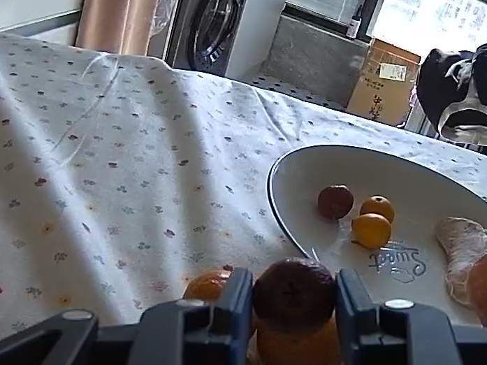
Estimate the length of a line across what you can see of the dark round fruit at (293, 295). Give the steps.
Real size ≈ 2.0 cm
Edges: (291, 332), (297, 258)
Size in pixels = √((297 - 291)² + (332 - 258)²) = 74 px
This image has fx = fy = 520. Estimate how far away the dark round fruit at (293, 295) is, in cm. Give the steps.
Depth = focal length × real size / size in pixels = 520 × 2.0 / 74 = 14.1 cm
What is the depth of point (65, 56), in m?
0.50
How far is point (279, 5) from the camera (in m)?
2.77
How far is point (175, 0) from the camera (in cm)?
154.1
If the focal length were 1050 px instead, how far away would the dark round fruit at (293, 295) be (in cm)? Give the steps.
Depth = focal length × real size / size in pixels = 1050 × 2.0 / 74 = 28.4 cm
